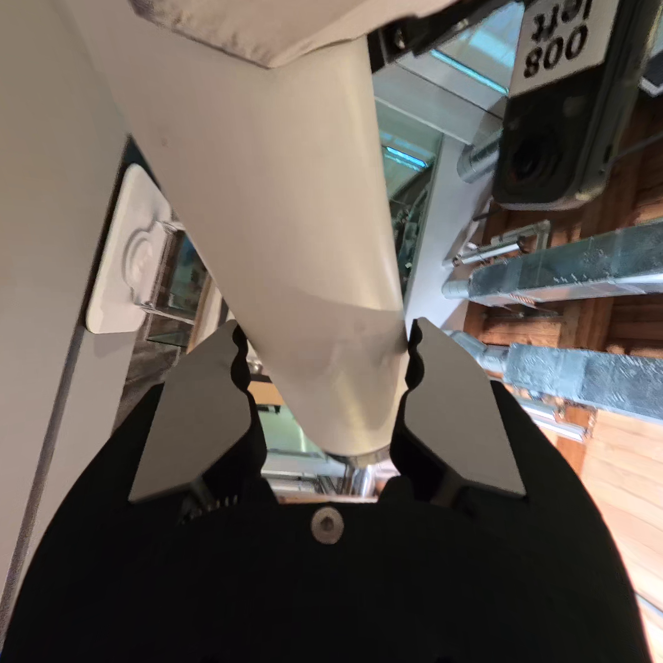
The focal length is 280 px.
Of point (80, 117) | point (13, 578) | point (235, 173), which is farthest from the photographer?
point (13, 578)

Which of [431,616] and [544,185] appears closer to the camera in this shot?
[431,616]

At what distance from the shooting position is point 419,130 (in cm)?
317.0

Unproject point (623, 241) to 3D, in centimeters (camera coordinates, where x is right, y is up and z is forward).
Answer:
(162.9, 49.9, 155.0)

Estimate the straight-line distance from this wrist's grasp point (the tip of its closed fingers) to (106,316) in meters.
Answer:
0.379

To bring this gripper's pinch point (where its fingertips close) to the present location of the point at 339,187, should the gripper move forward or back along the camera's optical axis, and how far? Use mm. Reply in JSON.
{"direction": "back", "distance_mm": 70}

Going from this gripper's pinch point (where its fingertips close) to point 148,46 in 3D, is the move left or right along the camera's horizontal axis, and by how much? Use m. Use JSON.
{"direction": "left", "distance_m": 0.033}

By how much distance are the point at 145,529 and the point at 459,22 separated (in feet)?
0.556

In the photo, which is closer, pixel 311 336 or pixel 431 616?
pixel 431 616

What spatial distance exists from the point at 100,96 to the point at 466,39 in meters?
3.594

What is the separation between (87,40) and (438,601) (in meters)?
0.116

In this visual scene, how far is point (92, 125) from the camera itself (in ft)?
0.892

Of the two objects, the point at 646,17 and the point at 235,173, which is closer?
the point at 235,173

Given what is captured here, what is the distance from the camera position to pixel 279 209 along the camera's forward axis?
0.074 meters

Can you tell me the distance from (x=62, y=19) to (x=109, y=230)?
186 millimetres

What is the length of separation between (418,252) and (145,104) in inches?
128.13

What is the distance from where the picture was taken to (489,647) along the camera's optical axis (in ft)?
0.124

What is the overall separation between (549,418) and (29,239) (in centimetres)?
235.3

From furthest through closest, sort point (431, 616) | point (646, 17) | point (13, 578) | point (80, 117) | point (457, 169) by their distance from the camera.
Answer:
point (457, 169)
point (13, 578)
point (80, 117)
point (646, 17)
point (431, 616)

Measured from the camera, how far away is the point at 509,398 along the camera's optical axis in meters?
0.082

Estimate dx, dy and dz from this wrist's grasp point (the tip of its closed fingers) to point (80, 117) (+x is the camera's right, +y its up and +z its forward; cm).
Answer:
(-22.9, 18.9, 11.0)

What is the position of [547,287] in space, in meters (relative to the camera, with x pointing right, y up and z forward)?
(1.494, 0.305, 1.927)

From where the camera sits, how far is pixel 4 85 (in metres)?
0.186

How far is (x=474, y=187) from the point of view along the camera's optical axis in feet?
10.512

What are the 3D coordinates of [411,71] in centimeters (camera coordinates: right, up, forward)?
(81.2, 263.3, 281.4)

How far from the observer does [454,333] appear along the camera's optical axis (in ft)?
9.362

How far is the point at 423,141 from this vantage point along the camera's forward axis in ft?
10.703
